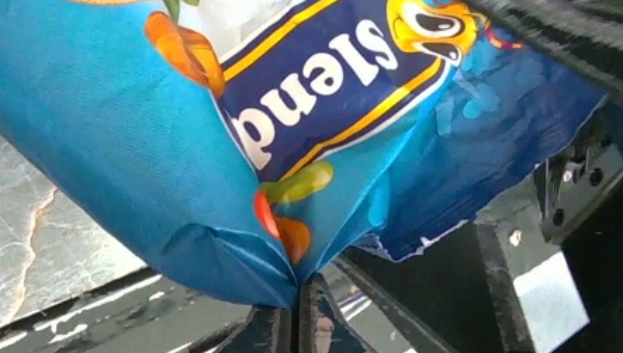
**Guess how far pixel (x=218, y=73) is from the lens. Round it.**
around 0.14 m

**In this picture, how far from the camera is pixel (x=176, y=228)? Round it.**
around 0.12 m

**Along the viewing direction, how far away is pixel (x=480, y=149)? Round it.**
around 0.15 m

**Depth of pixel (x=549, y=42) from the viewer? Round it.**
around 0.12 m

